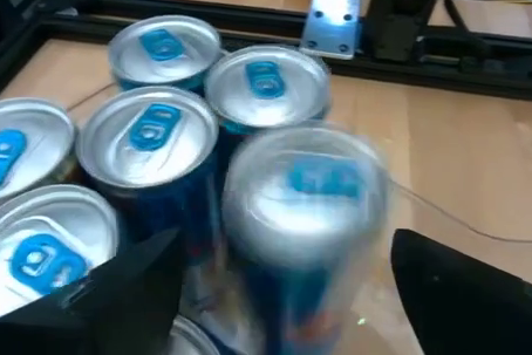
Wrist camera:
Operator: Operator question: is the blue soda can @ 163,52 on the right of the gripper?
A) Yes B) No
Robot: B
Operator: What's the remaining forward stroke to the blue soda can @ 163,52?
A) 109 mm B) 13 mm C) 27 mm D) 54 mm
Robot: D
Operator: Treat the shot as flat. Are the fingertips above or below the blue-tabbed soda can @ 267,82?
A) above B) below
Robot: B
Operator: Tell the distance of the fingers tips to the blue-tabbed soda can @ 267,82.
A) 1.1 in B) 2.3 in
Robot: B
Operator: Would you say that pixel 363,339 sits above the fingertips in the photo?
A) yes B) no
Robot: B
